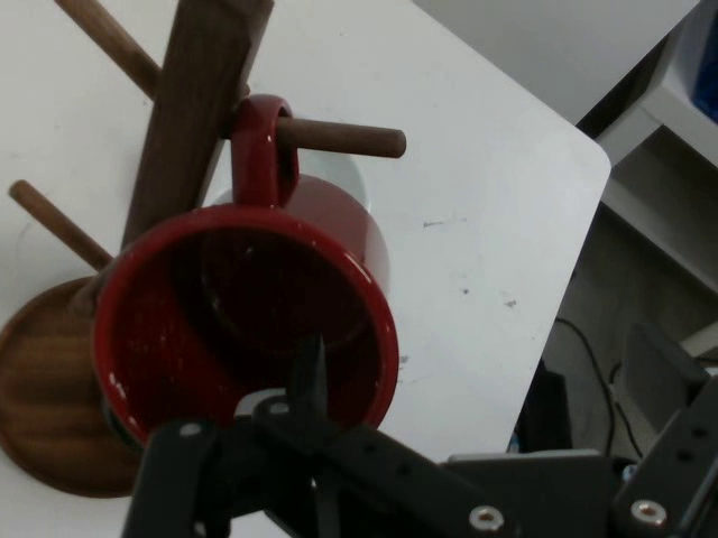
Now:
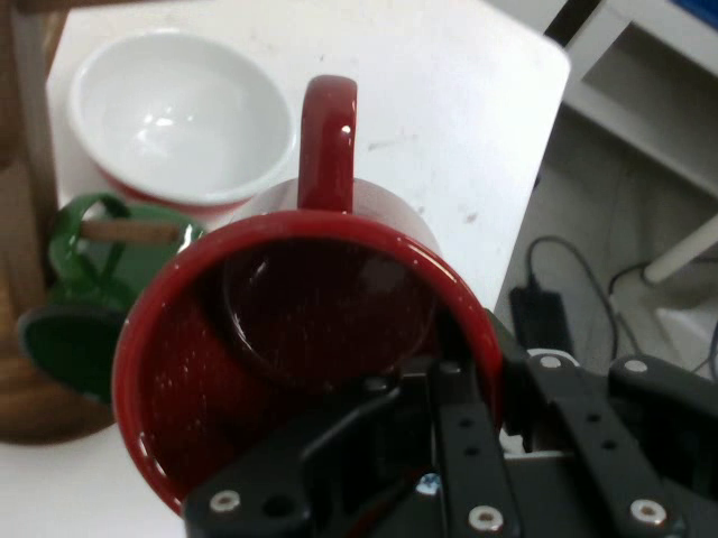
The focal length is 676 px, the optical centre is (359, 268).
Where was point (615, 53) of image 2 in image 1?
[642, 152]
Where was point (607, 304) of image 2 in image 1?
[607, 392]
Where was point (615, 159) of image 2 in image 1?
[627, 250]
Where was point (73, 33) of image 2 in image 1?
hidden
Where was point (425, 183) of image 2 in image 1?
[471, 265]
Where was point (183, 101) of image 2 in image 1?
hidden
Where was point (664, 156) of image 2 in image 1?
[677, 255]
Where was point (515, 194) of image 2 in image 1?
[553, 286]
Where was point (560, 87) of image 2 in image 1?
[600, 188]
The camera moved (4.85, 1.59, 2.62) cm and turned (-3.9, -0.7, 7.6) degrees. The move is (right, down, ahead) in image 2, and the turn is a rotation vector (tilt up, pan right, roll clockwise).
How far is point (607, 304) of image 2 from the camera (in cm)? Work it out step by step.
In image 1: (607, 392)
Lens distortion: small
With the camera's turn undone = (607, 392) rotated by (3.9, 0.7, -7.6) degrees = (625, 311)
Shift in x = 625 − 607 = 18 px
Pixels from centre = 625 − 359 = 266 px
Depth = (focal length × move right − pixels from centre × move ahead) ÷ shift = (676 × 4.85 − 266 × 2.62) ÷ 18 = (3278.6 − 696.92) ÷ 18 = 2581.68 ÷ 18 = 143.4 cm
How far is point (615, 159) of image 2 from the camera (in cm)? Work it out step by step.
In image 1: (627, 250)
Lens distortion: small
With the camera's turn undone = (627, 250) rotated by (3.9, 0.7, -7.6) degrees = (630, 167)
Shift in x = 630 − 615 = 15 px
Pixels from centre = 630 − 359 = 271 px
Depth = (focal length × move right − pixels from centre × move ahead) ÷ shift = (676 × 4.85 − 271 × 2.62) ÷ 15 = (3278.6 − 710.02) ÷ 15 = 2568.58 ÷ 15 = 171.2 cm
